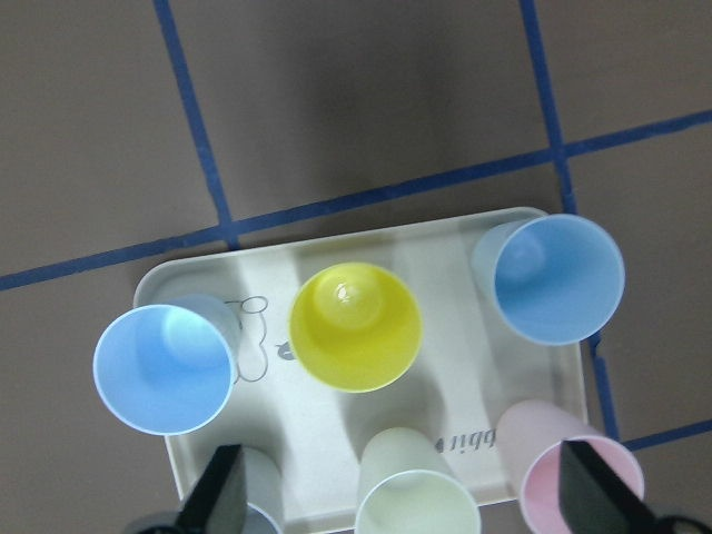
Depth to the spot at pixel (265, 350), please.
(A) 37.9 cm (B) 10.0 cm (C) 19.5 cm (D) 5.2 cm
(A)

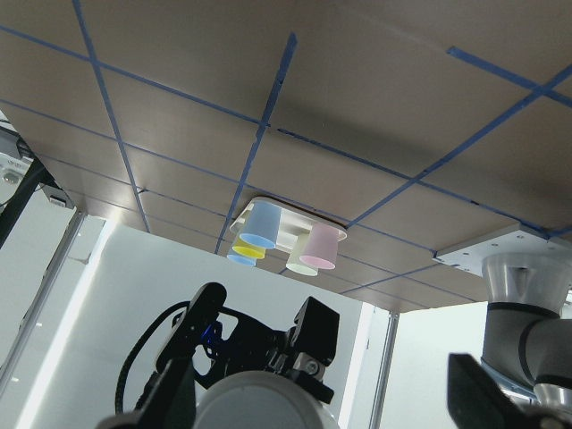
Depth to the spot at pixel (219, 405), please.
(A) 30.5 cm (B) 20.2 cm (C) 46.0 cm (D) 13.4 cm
(B)

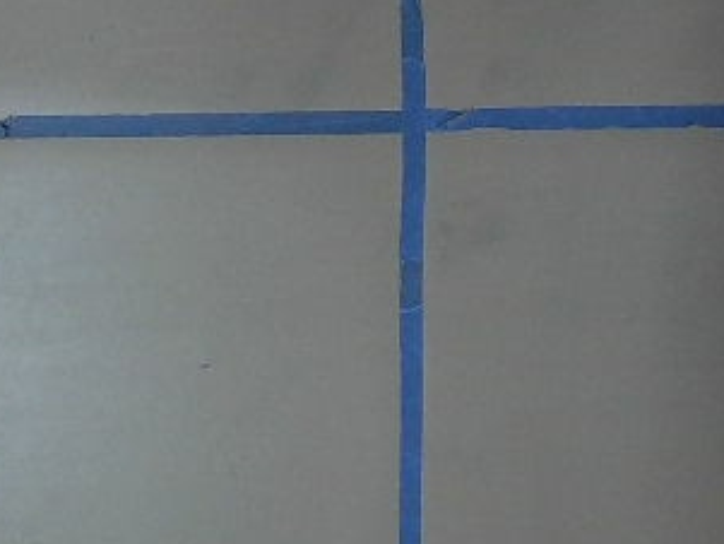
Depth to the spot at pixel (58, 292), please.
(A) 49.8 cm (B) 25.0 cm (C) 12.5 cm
(A)

